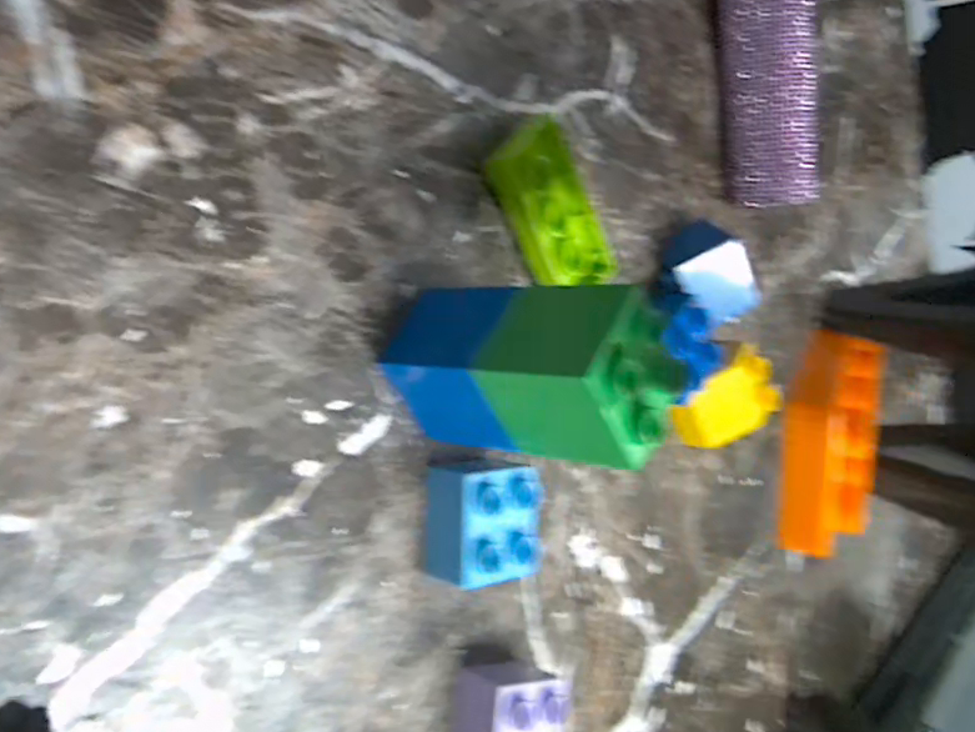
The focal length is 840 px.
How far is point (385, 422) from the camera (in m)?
0.257
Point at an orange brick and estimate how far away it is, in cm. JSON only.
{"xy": [838, 396], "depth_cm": 17.1}
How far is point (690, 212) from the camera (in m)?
0.388
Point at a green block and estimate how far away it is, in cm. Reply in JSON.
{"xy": [579, 381], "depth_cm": 20.1}
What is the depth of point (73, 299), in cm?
19.4
